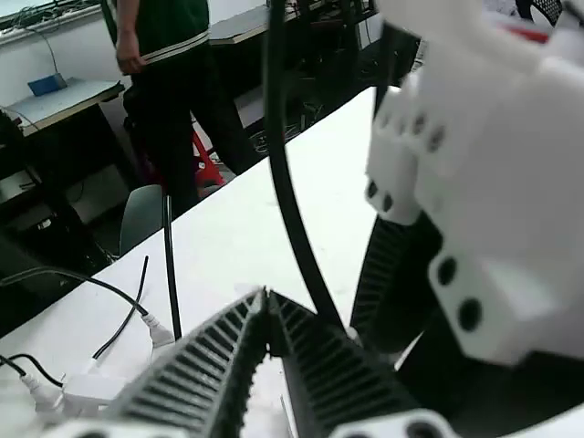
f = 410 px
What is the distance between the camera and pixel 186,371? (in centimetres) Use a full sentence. In this image, the depth of pixel 186,371 is roughly 9.2 cm.
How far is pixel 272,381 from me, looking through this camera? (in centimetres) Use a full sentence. Relative to the camera, pixel 272,381 sits at a depth of 32.4 cm.
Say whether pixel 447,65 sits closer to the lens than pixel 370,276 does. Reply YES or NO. YES
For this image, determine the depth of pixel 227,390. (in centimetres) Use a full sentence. From the viewpoint of this photo, pixel 227,390 is 8.8 cm away.
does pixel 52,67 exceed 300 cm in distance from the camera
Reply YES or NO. NO
